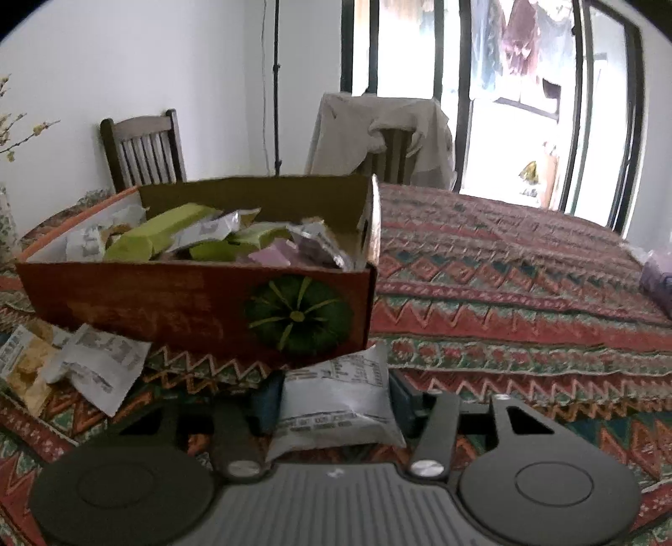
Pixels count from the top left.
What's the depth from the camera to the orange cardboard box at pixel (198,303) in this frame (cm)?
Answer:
Roughly 16.5cm
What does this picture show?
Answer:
A black gripper holds a white packet over a table with a patterned cloth, near an open cardboard box of wrapped items, with chairs and glass doors in the background.
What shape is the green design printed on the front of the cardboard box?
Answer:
Roughly round
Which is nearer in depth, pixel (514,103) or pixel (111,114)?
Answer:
Pixel (111,114)
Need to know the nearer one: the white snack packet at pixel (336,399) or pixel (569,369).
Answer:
The white snack packet at pixel (336,399)
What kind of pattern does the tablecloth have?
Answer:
It has multicoloured bands of zigzags and other geometric shapes, mostly in red and green.
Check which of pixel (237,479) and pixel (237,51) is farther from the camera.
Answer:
Pixel (237,51)
